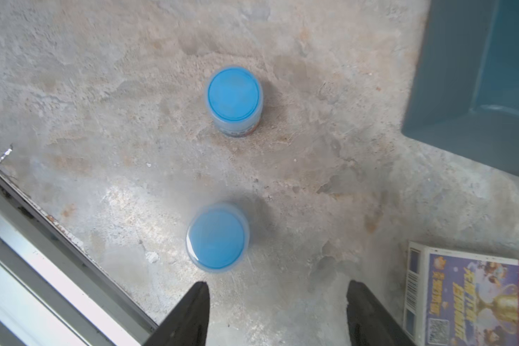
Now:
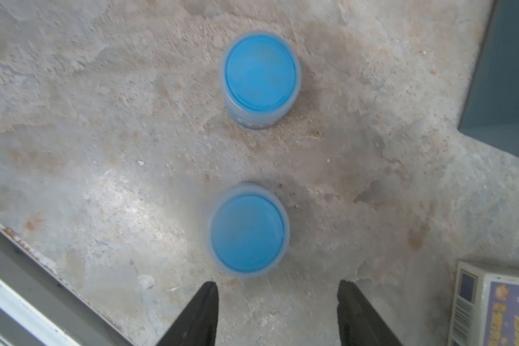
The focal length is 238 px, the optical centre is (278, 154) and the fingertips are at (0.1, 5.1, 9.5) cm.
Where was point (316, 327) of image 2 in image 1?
[288, 297]
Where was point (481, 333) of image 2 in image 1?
[424, 298]
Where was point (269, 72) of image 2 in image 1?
[239, 93]
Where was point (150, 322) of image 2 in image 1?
[154, 290]
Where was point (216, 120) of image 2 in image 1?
[206, 131]
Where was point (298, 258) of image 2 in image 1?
[272, 239]
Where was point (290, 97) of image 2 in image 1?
[255, 110]
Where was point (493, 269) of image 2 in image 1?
[435, 246]
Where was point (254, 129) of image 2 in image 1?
[234, 137]
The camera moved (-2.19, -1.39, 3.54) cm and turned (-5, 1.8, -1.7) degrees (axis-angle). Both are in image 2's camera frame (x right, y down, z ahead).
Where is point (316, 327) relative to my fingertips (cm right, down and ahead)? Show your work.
Match in image 1: (288, 297)
Lens distortion: small
Corrected for the turn = (288, 297) rotated by (5, -1.8, 1.7) degrees = (276, 270)
Shift in y = 270 − 327 = -57 px
Pixels from centre = 270 − 154 = 116 px
Depth = (focal length × move down − pixels from centre × move ahead) ÷ shift = (238 × (-1.39) − 116 × 3.54) ÷ (-57) = (-330.82 − 410.64) ÷ (-57) = -741.46 ÷ (-57) = 13.0 cm
Right of the camera ≈ 2.1 cm
Down from the camera ≈ 8.8 cm
From the fingertips = (right, down, depth) − fingertips = (2.1, 8.8, 13.0) − (0.1, 5.1, 9.5) = (2.0, 3.7, 3.5) cm
Between the fingers? no
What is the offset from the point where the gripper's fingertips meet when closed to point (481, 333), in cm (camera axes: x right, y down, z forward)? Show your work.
Match in image 1: (424, 298)
Lens distortion: small
Corrected for the turn = (424, 298) rotated by (5, -1.8, 1.7) degrees = (404, 273)
Shift in x = 404 − 481 = -77 px
Pixels from centre = 404 − 278 = 126 px
Depth = (focal length × move right − pixels from centre × move ahead) ÷ shift = (238 × (-2.19) − 126 × 3.54) ÷ (-77) = (-521.22 − 446.04) ÷ (-77) = -967.26 ÷ (-77) = 12.6 cm
Right of the camera ≈ 10.8 cm
Down from the camera ≈ 8.9 cm
From the fingertips = (right, down, depth) − fingertips = (10.8, 8.9, 12.6) − (0.1, 5.1, 9.5) = (10.7, 3.8, 3.1) cm
Between the fingers? no
